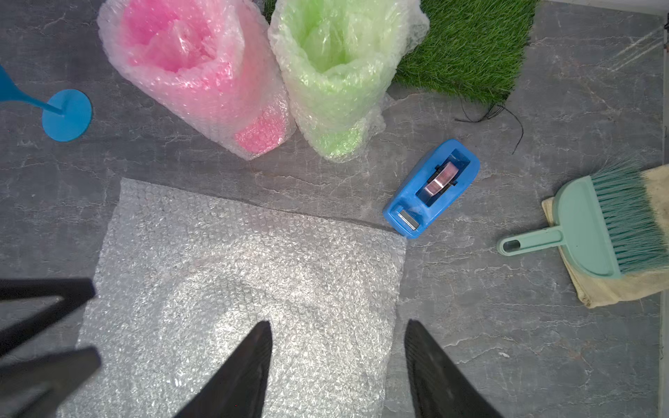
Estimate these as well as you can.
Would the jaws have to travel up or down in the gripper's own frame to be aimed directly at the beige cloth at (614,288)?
down

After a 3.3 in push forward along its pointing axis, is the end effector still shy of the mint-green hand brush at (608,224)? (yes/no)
yes

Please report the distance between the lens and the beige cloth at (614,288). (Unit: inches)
11.3 in

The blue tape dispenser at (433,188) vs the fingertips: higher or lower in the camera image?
higher

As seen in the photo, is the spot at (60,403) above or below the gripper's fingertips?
below

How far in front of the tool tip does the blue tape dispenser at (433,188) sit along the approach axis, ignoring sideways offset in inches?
7.3 in

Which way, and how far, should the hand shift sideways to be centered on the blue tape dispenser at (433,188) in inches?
right by 4.3 in

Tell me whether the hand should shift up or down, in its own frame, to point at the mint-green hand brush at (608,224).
down

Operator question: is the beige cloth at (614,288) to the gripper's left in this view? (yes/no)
no

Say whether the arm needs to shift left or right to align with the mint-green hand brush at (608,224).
right

